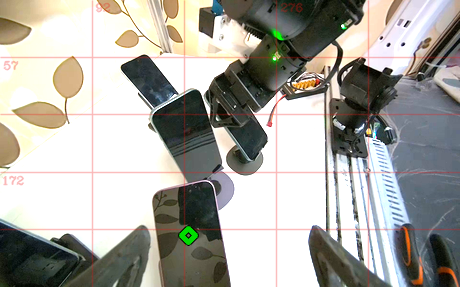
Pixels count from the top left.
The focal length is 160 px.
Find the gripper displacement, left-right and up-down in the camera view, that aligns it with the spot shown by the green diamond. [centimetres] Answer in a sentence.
The end effector points straight at the spot shown by the green diamond after shifting 4.4 cm to the left and 7.6 cm down.
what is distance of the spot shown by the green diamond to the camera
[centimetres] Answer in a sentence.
Relative to the camera, the spot shown by the green diamond sits at a depth of 17.5 cm.
